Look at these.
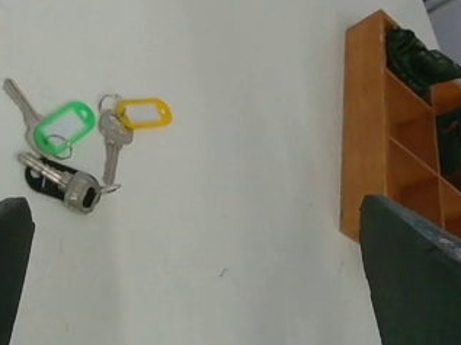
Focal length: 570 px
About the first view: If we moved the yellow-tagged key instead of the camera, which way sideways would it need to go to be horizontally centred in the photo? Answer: right
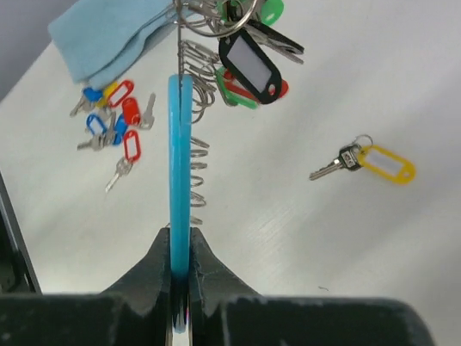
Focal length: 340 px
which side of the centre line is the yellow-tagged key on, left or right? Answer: right
